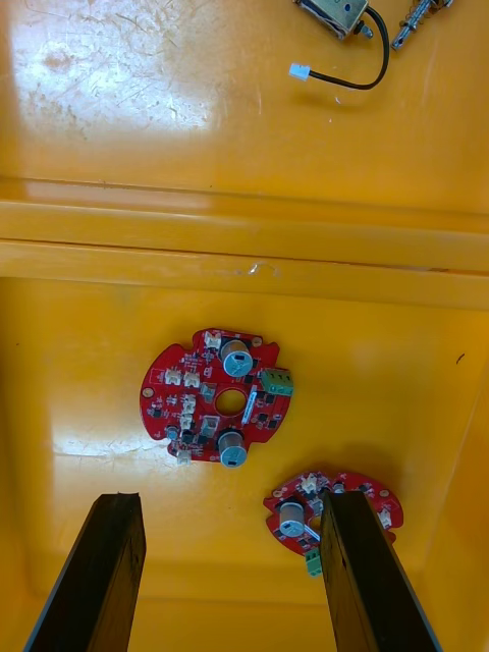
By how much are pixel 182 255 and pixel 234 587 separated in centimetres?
28.0

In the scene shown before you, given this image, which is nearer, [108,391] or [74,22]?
[74,22]

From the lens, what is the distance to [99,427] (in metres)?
0.26

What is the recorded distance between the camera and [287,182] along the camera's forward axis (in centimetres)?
21.0

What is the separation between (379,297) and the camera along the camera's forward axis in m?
0.17

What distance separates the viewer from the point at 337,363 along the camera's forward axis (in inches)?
9.59

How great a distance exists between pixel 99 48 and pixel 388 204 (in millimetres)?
165

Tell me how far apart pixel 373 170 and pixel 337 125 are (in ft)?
0.10

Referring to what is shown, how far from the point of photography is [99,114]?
7.85 inches

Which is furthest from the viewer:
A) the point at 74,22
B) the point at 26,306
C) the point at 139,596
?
the point at 139,596

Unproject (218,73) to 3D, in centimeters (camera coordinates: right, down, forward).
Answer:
(-0.8, -11.8, 19.4)

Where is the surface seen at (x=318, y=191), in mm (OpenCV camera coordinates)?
(44, -66, 212)

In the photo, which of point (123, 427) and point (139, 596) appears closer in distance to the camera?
point (123, 427)

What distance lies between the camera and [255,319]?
0.767 feet

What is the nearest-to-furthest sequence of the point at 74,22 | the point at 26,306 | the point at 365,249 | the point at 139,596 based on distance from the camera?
1. the point at 365,249
2. the point at 74,22
3. the point at 26,306
4. the point at 139,596

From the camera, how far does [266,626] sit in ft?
1.00

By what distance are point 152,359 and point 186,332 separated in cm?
2.8

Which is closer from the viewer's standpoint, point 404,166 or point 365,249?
point 365,249

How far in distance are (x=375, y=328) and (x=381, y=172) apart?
3.43 inches

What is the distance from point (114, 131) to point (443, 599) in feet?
1.21

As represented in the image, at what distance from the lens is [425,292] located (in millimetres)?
164

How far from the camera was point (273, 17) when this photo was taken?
18.6 centimetres

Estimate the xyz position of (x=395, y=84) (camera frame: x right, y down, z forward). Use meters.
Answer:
(0.079, -0.115, 0.195)
